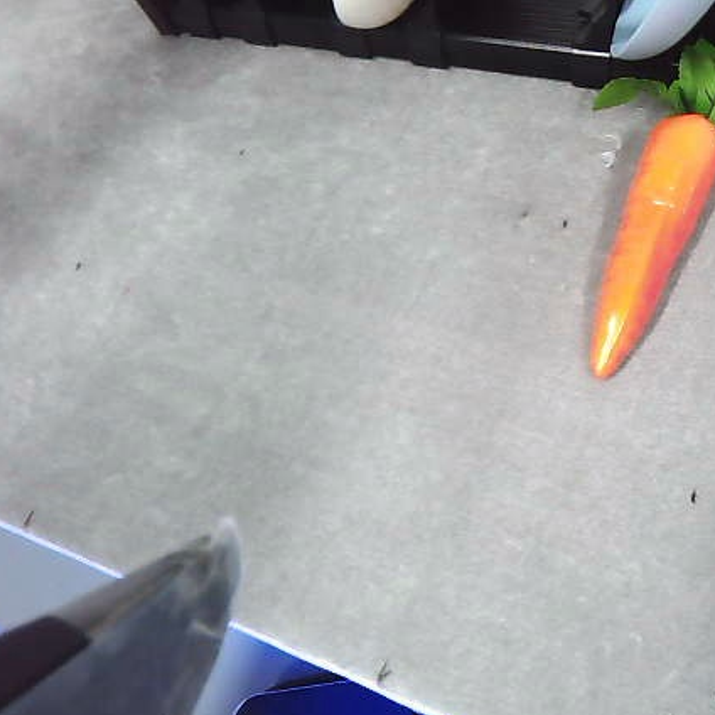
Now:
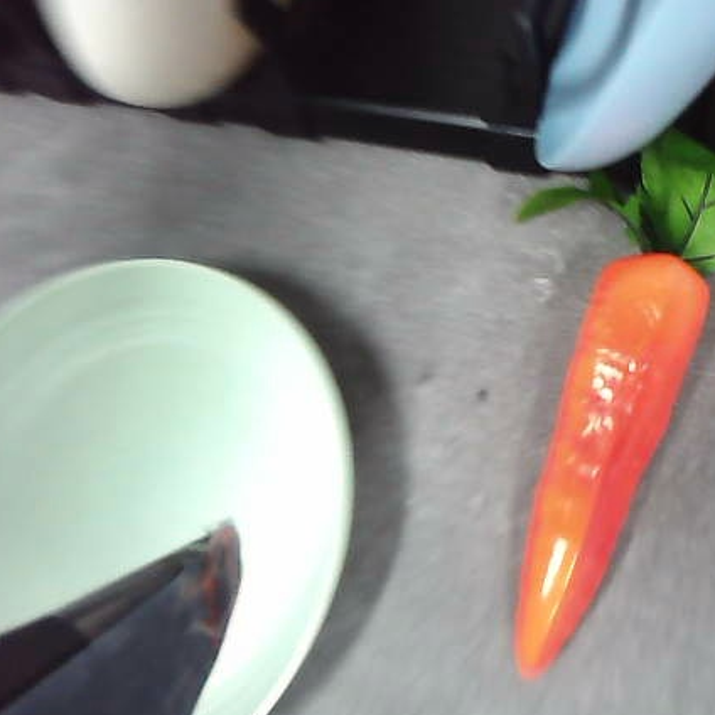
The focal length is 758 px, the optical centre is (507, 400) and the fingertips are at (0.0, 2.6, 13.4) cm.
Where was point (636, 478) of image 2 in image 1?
[671, 265]
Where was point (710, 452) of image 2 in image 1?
out of view
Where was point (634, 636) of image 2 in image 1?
[667, 359]
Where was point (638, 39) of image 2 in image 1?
out of view
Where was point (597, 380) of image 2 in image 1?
[648, 195]
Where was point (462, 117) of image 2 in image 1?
[555, 46]
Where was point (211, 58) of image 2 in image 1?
out of view
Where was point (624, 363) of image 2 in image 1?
[666, 184]
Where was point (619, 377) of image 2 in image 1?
[663, 193]
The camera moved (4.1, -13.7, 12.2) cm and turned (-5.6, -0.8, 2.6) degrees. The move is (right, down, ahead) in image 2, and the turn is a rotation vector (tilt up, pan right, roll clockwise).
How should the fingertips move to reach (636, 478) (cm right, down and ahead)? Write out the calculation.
In image 1: (671, 265)
Lens distortion: small
With the camera's turn undone = (671, 265) rotated by (5.6, 0.8, -2.6) degrees = (678, 179)
Disparity in y = 179 − 478 = -299 px
Pixels from centre = 179 − 400 = -221 px
Depth = (focal length × move down − pixels from centre × move ahead) ÷ disparity = (758 × (-13.7) − (-221) × 12.2) ÷ (-299) = (-10384.6 − (-2696.2)) ÷ (-299) = -7688.4 ÷ (-299) = 25.7 cm
Right of the camera = (x − centre x) × depth ÷ focal length = (636 − 507) × 25.7 ÷ 758 = 4.4 cm
Down from the camera = (y − centre y) × depth ÷ focal length = (478 − 400) × 25.7 ÷ 758 = 2.6 cm
From the fingertips = (right, down, depth) − fingertips = (4.4, 2.6, 25.7) − (0.0, 2.6, 13.4) = (4.4, 0.0, 12.3) cm
Between the fingers? no
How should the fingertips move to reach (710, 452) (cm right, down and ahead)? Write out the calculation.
In image 1: out of view, so can't triangulate
Depth by eye ≈ 25.9 cm
Right of the camera = (x − centre x) × depth ÷ focal length = (710 − 507) × 25.9 ÷ 758 = 6.9 cm
Down from the camera = (y − centre y) × depth ÷ focal length = (452 − 400) × 25.9 ÷ 758 = 1.8 cm
From the fingertips = (right, down, depth) − fingertips = (6.9, 1.8, 25.9) − (0.0, 2.6, 13.4) = (6.9, -0.8, 12.5) cm
Between the fingers? no
